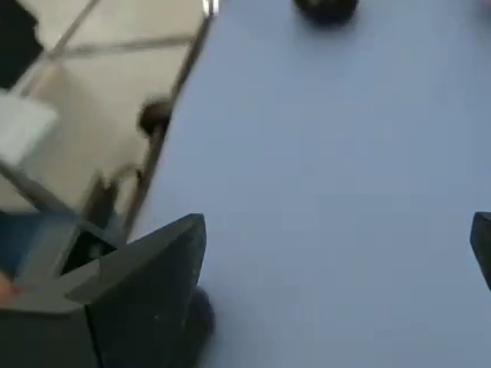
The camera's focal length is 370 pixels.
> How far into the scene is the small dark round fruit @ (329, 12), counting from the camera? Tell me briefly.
About 32.9 cm.
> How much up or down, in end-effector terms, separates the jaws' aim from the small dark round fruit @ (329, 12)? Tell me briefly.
Target offset 6.6 cm up.
